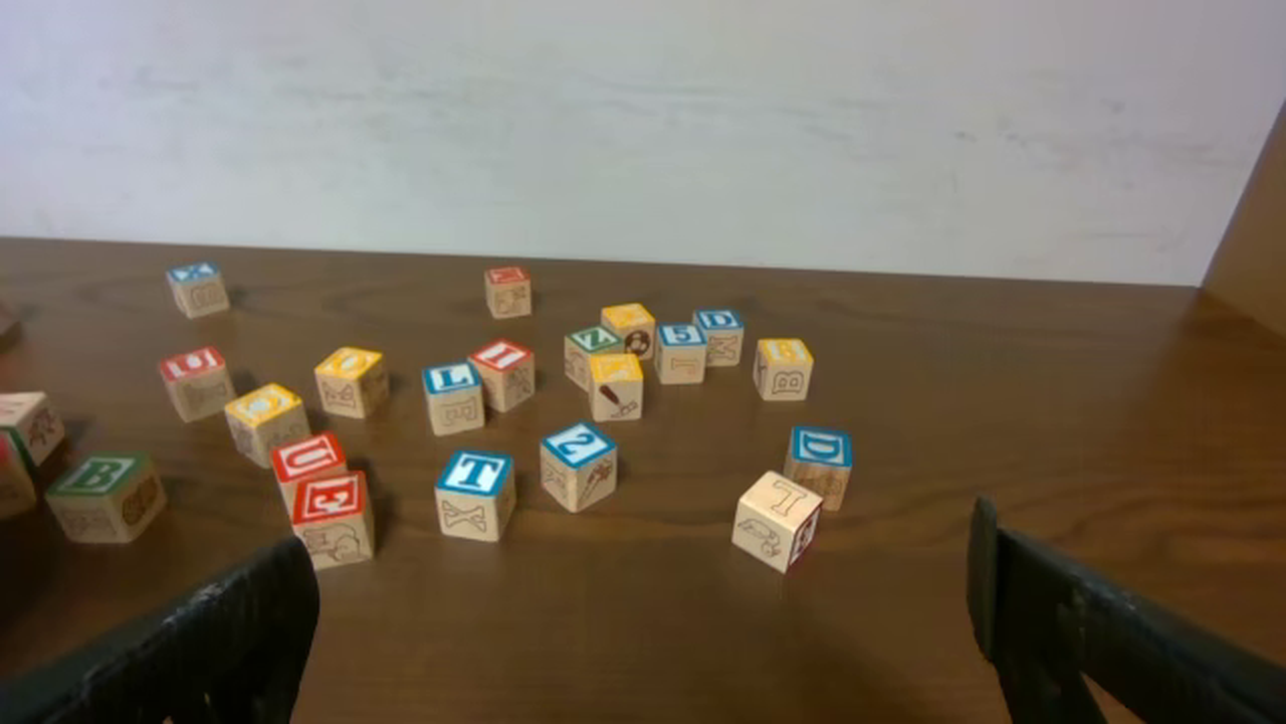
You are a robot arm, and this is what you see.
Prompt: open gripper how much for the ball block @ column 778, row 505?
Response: 38 millimeters

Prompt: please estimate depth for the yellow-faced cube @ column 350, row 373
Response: 385 millimeters

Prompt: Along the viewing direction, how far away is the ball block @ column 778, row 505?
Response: 306 millimeters

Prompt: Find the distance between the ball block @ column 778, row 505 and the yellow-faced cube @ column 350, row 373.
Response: 256 millimeters

